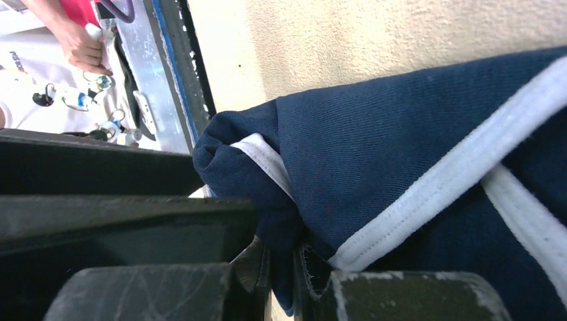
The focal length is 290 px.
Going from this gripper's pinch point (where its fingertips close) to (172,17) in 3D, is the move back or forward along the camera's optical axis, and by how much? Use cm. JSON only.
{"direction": "forward", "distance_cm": 8.0}

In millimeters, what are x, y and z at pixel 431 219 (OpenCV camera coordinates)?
(34, 13, 69)

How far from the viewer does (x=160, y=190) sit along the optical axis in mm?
133

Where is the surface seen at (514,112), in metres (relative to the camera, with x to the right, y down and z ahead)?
(0.038, -0.009, 0.048)

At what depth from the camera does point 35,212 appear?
62mm

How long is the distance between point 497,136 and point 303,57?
6.8 cm

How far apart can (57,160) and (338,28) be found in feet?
0.378

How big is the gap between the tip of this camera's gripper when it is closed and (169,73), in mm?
225

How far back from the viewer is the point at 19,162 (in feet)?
0.351

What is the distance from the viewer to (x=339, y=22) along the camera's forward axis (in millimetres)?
81

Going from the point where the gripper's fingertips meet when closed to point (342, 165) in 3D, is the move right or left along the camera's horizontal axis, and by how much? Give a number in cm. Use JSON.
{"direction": "right", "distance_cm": 1.8}

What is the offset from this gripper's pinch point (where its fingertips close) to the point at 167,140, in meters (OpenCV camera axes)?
(-0.206, -0.077, 0.352)

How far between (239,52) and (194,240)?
0.336 ft

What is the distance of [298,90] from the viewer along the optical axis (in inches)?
4.41

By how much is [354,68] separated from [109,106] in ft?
3.609

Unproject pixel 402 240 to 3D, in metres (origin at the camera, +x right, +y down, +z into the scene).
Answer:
(0.029, 0.019, 0.073)

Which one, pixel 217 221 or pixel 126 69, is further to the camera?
pixel 126 69

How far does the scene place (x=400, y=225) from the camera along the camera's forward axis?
72 mm

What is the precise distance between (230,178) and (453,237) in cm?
7.2

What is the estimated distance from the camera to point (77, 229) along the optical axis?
0.062 meters

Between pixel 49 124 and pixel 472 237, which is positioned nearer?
pixel 472 237

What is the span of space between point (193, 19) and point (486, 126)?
19.7 centimetres

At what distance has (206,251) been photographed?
0.279 feet

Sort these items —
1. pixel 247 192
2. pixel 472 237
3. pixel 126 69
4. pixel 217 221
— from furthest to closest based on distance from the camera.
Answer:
pixel 126 69
pixel 247 192
pixel 217 221
pixel 472 237

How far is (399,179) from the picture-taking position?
0.072m

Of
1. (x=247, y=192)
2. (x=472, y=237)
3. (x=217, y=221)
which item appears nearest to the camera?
(x=472, y=237)

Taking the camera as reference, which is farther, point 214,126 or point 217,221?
point 214,126
